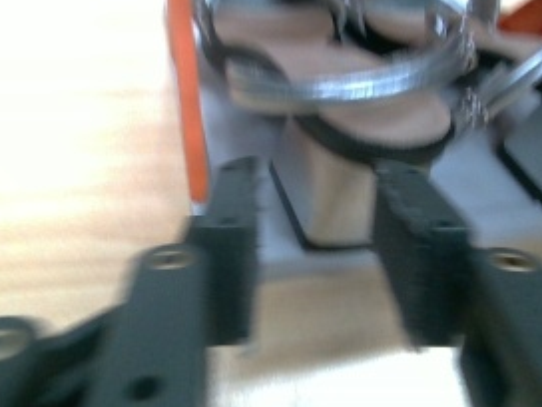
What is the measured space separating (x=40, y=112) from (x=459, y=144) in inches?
8.38

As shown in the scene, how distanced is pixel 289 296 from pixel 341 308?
20mm

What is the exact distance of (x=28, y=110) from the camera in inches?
8.68

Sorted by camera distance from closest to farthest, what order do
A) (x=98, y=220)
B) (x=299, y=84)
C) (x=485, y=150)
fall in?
(x=299, y=84), (x=98, y=220), (x=485, y=150)

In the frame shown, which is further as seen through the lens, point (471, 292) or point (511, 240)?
point (511, 240)

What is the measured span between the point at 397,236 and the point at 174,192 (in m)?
0.12

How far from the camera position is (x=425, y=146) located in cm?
13.2

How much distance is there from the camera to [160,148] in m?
0.21

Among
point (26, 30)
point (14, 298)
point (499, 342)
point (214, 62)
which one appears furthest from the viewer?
point (26, 30)

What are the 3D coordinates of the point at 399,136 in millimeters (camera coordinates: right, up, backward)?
(40, 21, -131)

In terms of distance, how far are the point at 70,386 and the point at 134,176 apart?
0.14 meters

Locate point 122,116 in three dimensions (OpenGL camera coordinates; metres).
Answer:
(-0.075, 0.044, -0.223)

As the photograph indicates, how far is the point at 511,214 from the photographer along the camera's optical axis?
0.615 feet

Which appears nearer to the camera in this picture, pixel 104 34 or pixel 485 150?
pixel 485 150

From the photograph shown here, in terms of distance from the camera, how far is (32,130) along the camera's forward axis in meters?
0.21

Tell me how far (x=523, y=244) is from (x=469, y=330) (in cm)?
13.8

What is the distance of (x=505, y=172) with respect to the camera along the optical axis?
0.683ft

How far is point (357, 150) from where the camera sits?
0.433 ft

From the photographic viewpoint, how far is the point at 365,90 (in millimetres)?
133

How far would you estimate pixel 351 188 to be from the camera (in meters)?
0.14

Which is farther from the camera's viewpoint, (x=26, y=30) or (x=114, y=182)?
(x=26, y=30)

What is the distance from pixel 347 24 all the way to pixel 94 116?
0.17 metres

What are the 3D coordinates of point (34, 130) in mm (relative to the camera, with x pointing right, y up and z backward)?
(-113, 35, -211)
